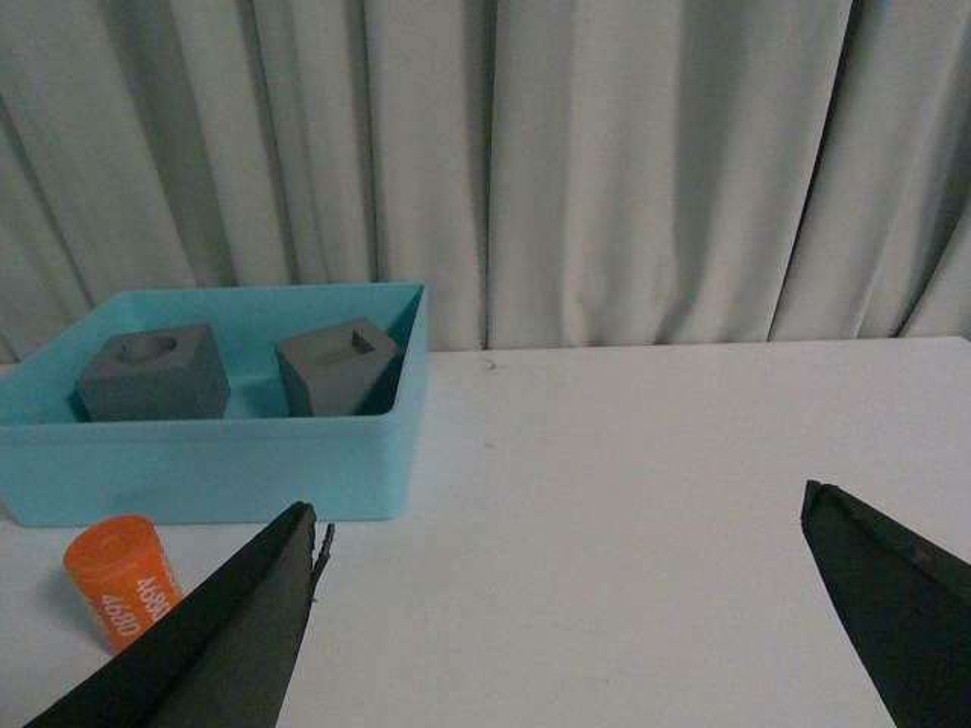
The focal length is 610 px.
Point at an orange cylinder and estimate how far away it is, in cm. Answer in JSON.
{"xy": [116, 561], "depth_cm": 32.9}
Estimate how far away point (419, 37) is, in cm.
51.2
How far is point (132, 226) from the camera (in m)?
0.60
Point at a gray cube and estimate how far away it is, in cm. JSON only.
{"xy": [163, 372], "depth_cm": 50.4}
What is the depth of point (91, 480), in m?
0.44
